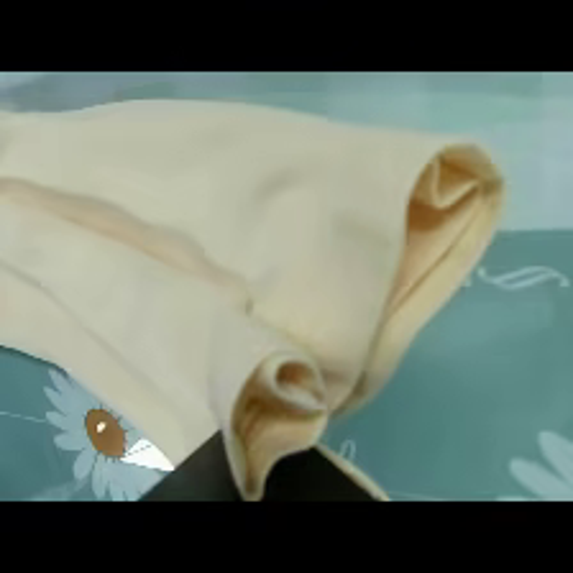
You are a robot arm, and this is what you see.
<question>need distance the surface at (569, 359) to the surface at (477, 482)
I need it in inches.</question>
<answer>2.9 in</answer>
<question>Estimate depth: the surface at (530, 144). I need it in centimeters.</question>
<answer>21.6 cm</answer>
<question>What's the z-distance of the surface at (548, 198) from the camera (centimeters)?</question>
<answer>22.0 cm</answer>
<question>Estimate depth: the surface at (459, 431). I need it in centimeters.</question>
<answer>27.0 cm</answer>
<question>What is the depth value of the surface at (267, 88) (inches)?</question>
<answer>10.2 in</answer>
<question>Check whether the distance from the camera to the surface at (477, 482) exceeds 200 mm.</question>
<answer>yep</answer>
